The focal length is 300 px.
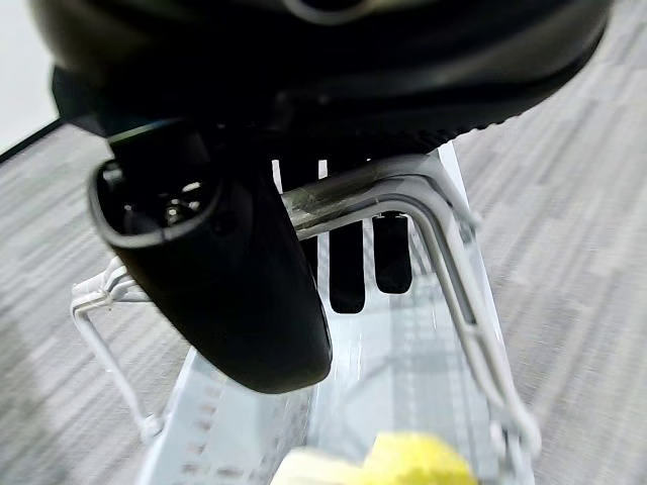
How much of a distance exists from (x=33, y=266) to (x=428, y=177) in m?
1.464

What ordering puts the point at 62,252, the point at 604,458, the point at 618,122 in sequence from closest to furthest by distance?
the point at 604,458, the point at 618,122, the point at 62,252

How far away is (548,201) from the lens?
0.748 metres

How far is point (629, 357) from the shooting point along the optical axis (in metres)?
0.518

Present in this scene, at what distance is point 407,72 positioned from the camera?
0.156 ft

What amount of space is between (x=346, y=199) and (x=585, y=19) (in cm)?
5.5

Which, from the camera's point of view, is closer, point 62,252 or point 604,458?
point 604,458

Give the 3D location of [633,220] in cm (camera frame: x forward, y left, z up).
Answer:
(66.5, -68.7, 7.1)

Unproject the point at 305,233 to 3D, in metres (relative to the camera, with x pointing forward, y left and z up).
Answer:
(0.089, 0.005, 0.006)

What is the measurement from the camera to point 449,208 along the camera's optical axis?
0.082 metres

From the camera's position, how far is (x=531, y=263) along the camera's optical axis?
663mm

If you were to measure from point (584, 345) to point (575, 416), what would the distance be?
13.1cm

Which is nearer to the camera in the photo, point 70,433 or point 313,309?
point 313,309

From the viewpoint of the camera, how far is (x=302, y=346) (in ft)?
0.240

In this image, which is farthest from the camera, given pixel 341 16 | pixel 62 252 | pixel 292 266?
pixel 62 252

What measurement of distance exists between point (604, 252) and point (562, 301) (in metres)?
0.160

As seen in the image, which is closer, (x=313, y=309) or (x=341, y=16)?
(x=341, y=16)

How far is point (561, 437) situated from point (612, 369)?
0.153 meters

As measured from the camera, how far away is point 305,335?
0.072m

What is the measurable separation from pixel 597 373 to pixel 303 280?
682 mm

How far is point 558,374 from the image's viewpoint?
1.734 feet

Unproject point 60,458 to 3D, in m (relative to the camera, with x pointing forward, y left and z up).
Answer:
(0.647, 0.567, -0.444)

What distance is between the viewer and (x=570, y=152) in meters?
0.829
